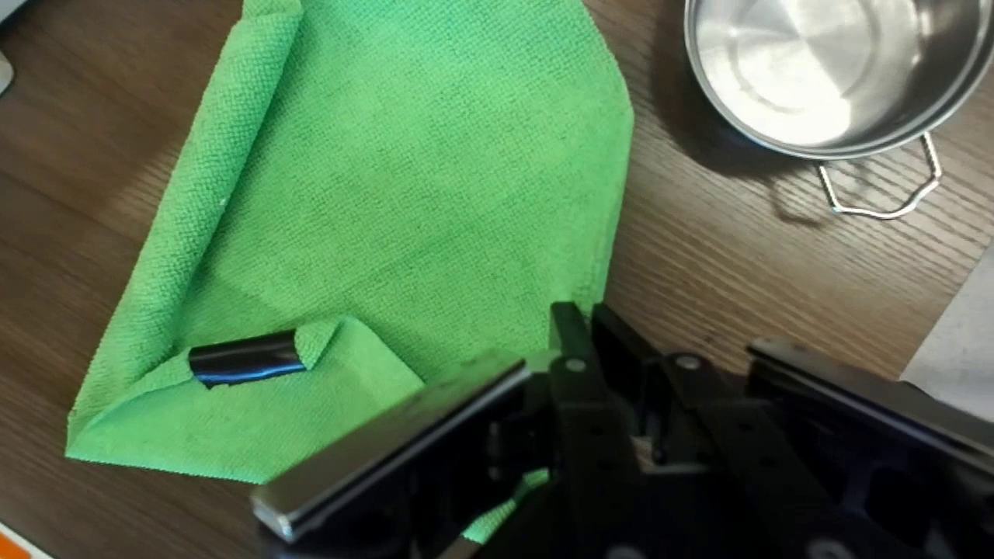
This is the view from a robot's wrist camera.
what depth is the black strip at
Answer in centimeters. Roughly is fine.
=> Looks like 23 cm.
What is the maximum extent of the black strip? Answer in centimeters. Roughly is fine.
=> About 4 cm.
